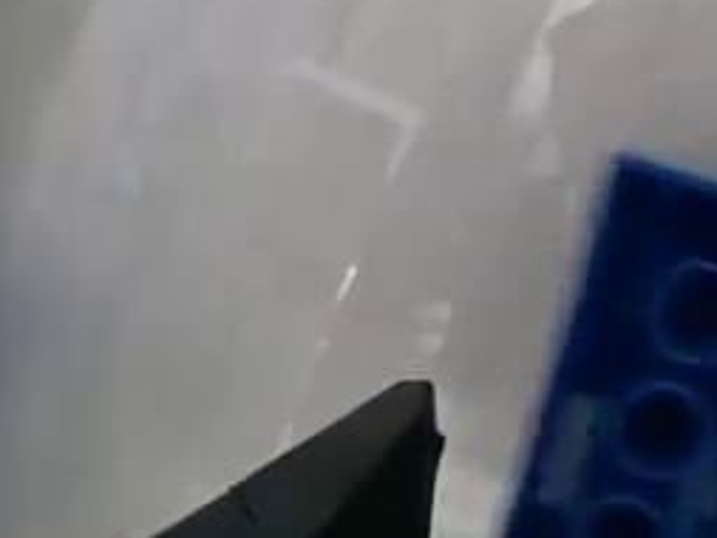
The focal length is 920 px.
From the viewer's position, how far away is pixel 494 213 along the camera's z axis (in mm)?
137

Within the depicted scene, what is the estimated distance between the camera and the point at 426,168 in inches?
5.47

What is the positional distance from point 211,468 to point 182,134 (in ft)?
0.18

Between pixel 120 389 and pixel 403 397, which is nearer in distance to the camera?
pixel 403 397

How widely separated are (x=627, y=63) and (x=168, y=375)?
90mm

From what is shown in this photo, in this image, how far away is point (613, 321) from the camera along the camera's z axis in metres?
0.11

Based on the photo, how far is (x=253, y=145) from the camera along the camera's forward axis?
147 mm

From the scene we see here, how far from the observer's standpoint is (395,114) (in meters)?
0.14

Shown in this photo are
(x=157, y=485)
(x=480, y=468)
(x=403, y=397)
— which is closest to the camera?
(x=403, y=397)

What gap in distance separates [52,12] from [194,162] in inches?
1.26

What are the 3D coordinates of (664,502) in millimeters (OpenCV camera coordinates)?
(40, 31, 114)

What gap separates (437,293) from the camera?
0.466 feet

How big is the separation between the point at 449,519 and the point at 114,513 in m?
0.06

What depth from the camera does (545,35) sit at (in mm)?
129

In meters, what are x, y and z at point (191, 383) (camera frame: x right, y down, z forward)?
(-0.027, 0.019, 0.159)

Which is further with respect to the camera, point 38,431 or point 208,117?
point 38,431

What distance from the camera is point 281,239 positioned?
0.488 feet

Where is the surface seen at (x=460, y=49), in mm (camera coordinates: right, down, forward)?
(15, -32, 134)

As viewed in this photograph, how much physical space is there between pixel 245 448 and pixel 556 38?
0.08 m

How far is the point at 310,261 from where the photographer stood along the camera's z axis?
5.82 inches

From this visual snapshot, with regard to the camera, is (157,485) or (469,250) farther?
(157,485)

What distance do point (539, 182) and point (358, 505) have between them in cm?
7.0

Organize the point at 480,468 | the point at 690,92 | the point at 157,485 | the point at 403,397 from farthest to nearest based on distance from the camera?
the point at 157,485
the point at 480,468
the point at 690,92
the point at 403,397
